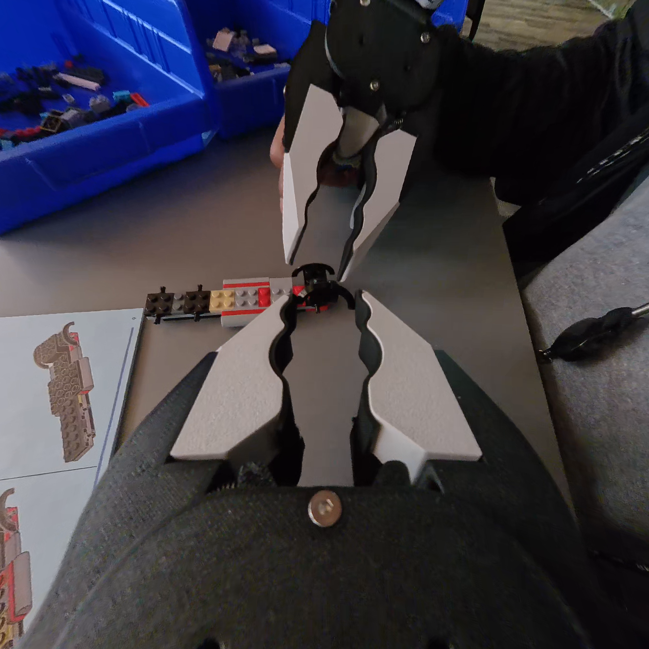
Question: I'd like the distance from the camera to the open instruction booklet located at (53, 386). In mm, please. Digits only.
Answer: 157

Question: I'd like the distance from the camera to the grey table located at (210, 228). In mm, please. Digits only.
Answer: 230

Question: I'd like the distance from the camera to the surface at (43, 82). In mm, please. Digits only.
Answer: 302

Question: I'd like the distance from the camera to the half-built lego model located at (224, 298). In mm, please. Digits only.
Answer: 186

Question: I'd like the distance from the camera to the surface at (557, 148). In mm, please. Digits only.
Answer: 264

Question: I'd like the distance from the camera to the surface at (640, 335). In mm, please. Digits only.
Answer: 141

